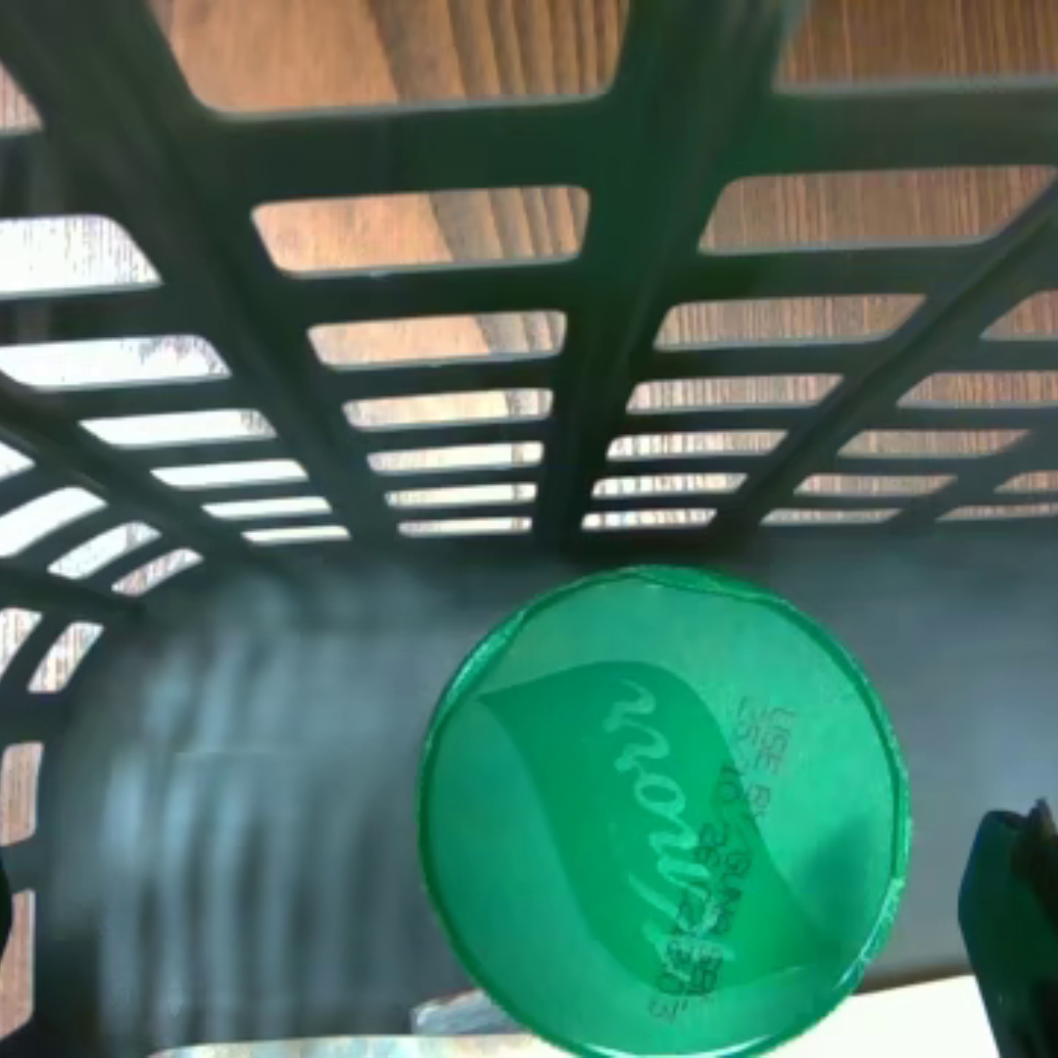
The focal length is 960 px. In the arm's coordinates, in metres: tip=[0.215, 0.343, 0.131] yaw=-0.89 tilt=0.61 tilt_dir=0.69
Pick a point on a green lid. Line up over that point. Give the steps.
Green lid: pixel (668, 812)
Spot straight below the gripper: (482, 822)
Offset right in the picture ≈ 0.025 m
Offset up in the picture ≈ 0.002 m
Picture right, in the arm's axes = (cos(yaw), sin(yaw)) = (cos(-0.89), sin(-0.89)) = (0.629, -0.777)
Picture up, in the arm's axes = (-sin(yaw), cos(yaw)) = (0.777, 0.629)
Move = offset right × picture right + offset up × picture up = 0.025 × (0.629, -0.777) + 0.002 × (0.777, 0.629) = (0.017, -0.018) m
Goal = tip + move = (0.215, 0.343) + (0.017, -0.018) = (0.232, 0.325) m
Length of the move = √(0.017² + (-0.018)²) = 0.025 m
Lined up already (within 0.02 m)? 0.025 ≥ 0.02, so no
